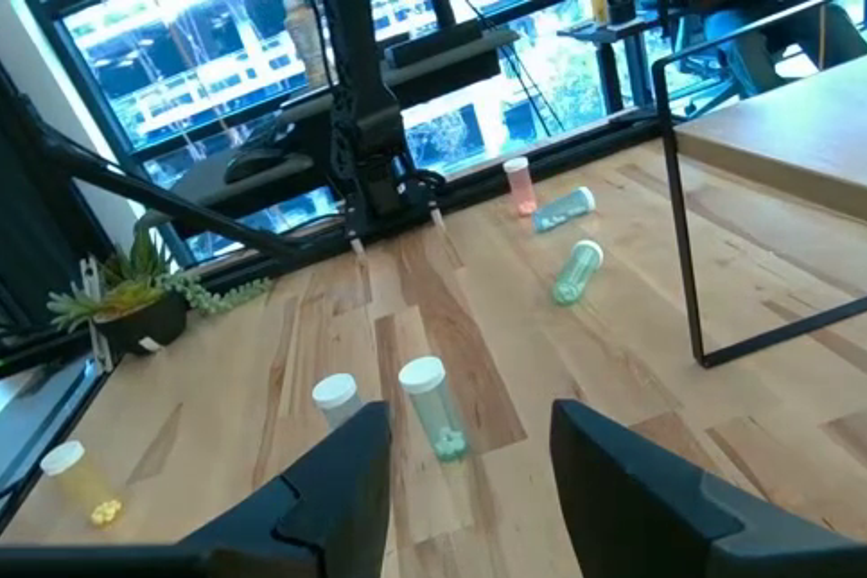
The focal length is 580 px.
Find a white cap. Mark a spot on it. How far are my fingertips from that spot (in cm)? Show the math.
Where the fingertips would meet: at (481, 422), depth ≈ 10.9 cm
White cap: at (422, 374), depth ≈ 33.2 cm
Ahead = object depth - fingertip depth = 33.2 - 10.9 = 22.3 cm
Right of the fingertips ≈ -1.2 cm
Down from the fingertips ≈ 1.0 cm
Total distance = sqrt(ahead^2 + right^2 + down^2) = sqrt(22.3^2 + (-1.2)^2 + 1.0^2) = 22.4 cm
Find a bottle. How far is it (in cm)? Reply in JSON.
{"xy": [586, 259], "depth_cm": 48.3}
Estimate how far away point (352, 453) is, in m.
0.082
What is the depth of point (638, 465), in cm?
7.7
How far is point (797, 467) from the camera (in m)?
0.272
